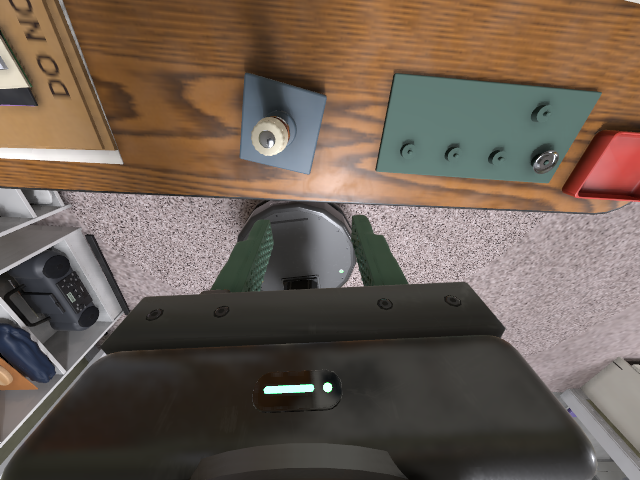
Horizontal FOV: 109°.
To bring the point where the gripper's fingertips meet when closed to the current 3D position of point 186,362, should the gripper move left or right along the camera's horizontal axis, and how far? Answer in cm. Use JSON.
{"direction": "left", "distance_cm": 2.7}

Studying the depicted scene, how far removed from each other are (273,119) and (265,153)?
3.1 cm

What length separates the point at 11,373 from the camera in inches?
39.10

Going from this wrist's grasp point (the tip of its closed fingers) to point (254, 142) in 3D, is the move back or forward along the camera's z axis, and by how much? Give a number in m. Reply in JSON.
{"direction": "forward", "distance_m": 0.029}

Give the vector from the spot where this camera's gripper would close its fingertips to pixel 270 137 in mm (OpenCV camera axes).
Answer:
(-35, -78, 27)

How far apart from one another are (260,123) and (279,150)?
25mm

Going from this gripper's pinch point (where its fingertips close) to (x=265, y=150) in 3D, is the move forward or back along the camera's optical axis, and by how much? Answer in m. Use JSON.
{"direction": "forward", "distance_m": 0.033}

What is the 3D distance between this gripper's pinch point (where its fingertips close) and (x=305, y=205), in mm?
769

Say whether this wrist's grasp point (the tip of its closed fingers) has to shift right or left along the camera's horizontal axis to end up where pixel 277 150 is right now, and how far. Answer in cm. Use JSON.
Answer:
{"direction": "left", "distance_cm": 3.1}

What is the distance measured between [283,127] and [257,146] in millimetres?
30

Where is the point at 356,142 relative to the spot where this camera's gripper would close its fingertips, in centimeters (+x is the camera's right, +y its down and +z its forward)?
(5.4, -12.0, 13.6)

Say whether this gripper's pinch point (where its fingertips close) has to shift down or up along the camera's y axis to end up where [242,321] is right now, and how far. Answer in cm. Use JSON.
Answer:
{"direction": "down", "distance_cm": 3.1}

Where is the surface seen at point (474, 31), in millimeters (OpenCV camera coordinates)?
(165, -223, 245)

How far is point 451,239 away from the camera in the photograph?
129.9 cm

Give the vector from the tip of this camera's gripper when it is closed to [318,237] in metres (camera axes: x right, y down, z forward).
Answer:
(-0.001, -0.003, 0.822)

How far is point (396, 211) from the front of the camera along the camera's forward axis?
1203mm

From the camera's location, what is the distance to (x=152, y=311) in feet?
0.236

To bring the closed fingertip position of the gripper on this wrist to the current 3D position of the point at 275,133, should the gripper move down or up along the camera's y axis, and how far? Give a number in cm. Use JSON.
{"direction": "up", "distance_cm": 8.1}

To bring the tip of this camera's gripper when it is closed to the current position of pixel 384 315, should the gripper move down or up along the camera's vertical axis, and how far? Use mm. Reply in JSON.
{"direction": "down", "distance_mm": 29}

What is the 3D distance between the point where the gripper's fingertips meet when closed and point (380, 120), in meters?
0.205
